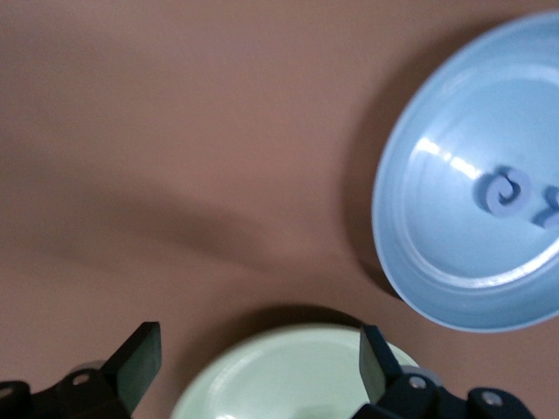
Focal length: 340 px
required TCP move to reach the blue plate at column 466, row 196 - Right 5.1 in, up 2.7 in, forward 2.3 in
